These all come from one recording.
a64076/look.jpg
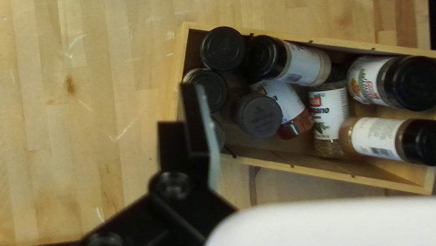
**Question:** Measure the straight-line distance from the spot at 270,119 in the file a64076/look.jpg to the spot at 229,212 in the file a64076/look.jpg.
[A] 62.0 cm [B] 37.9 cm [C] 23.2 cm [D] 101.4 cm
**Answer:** B

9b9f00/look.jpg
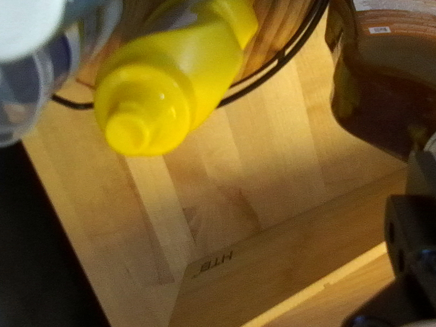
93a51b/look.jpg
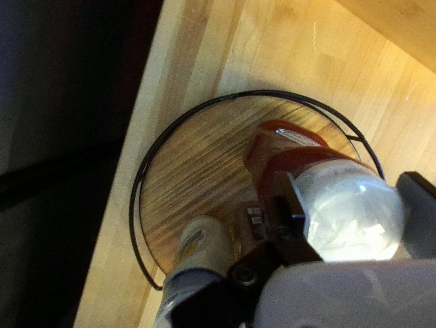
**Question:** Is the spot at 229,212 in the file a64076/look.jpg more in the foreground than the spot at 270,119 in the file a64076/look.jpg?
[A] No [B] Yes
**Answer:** B

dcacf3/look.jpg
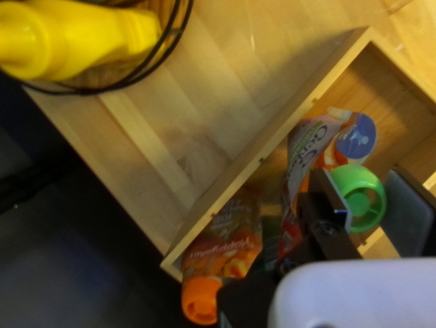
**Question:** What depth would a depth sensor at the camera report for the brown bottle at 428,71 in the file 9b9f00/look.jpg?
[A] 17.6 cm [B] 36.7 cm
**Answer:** A

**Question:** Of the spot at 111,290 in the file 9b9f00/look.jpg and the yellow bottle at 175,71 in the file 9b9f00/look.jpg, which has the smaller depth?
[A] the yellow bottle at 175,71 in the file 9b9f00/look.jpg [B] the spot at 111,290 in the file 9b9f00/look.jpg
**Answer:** A

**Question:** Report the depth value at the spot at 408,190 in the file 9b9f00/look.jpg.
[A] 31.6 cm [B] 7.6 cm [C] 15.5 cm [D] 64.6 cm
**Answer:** C

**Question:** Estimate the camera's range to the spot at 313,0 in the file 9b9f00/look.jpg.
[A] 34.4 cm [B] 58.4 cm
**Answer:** A

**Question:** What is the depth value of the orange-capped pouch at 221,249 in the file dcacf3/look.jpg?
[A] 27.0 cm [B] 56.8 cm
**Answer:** A

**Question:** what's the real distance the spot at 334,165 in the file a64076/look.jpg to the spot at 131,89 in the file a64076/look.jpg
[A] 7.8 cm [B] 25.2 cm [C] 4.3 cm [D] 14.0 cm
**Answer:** B

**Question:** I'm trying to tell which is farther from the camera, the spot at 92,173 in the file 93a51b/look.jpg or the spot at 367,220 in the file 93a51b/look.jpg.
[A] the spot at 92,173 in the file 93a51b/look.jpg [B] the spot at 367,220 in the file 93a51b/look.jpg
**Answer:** A

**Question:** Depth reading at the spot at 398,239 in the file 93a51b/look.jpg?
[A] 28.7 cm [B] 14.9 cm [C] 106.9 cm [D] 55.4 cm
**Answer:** B

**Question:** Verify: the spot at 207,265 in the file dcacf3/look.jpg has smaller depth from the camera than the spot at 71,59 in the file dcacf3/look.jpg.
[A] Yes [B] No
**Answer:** B

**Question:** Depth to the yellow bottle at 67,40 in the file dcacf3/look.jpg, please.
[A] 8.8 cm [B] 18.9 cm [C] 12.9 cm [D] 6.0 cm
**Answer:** B

